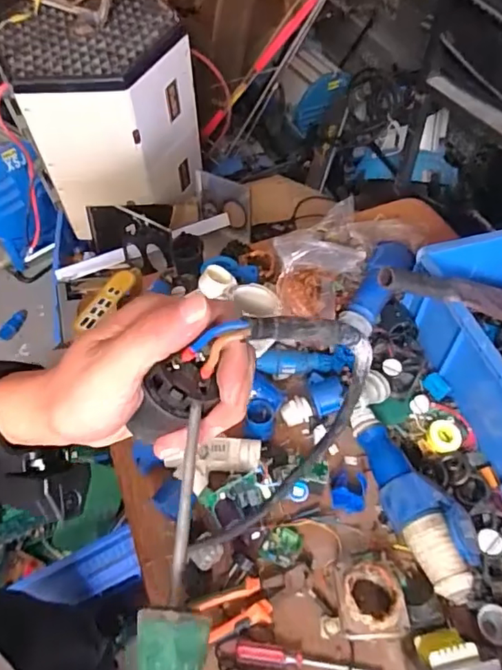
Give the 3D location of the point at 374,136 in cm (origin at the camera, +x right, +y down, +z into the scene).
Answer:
(40.1, -65.6, 169.7)

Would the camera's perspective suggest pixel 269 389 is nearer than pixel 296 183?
Yes

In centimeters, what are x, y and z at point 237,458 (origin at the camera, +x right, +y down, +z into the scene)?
(-2.3, 17.9, 80.3)

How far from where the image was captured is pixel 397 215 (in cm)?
114.8

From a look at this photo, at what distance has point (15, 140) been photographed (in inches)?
65.35

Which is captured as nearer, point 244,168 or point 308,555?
point 308,555

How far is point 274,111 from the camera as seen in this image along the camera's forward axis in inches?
88.91

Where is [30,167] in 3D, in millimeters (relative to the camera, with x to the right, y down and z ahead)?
(-749, -569, 1701)

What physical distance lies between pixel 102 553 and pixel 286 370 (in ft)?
1.972

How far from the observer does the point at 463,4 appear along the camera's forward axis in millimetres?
959

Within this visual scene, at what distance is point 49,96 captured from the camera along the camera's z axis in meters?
1.190

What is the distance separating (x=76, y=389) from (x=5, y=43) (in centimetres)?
135.5

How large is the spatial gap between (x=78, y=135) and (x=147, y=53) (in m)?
0.278

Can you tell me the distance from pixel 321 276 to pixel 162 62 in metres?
0.775

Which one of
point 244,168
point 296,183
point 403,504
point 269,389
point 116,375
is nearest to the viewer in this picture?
point 116,375

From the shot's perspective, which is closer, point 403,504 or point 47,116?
point 403,504

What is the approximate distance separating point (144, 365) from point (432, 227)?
1012 millimetres

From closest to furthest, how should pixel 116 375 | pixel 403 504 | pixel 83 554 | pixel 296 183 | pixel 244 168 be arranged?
pixel 116 375
pixel 403 504
pixel 83 554
pixel 296 183
pixel 244 168

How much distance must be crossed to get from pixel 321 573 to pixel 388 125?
4.618ft

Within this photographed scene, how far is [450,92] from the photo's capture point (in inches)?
46.01

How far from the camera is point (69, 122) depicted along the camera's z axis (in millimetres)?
1274

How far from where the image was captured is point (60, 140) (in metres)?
1.331

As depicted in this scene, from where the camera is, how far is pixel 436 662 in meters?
0.645
